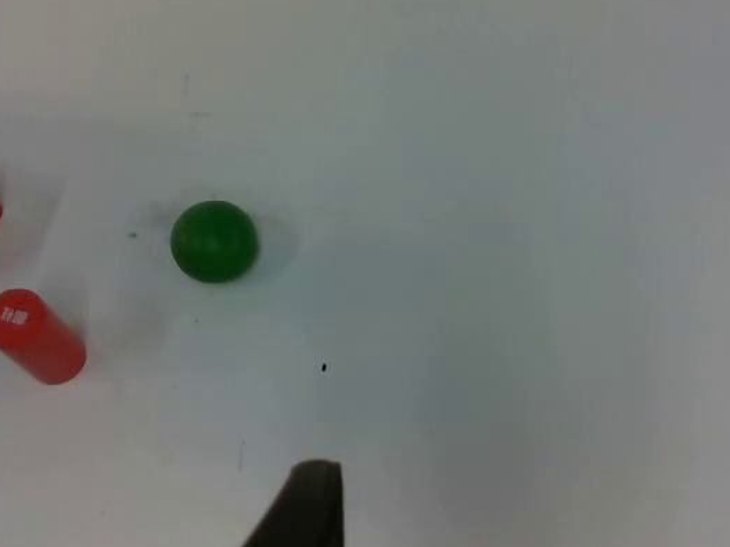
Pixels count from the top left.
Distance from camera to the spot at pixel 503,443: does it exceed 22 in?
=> Nope
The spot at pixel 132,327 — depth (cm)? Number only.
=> 45.2
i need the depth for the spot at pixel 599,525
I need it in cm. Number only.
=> 40.4
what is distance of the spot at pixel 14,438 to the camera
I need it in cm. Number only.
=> 42.7
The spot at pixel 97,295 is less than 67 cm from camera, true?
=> Yep
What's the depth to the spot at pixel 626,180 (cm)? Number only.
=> 48.8
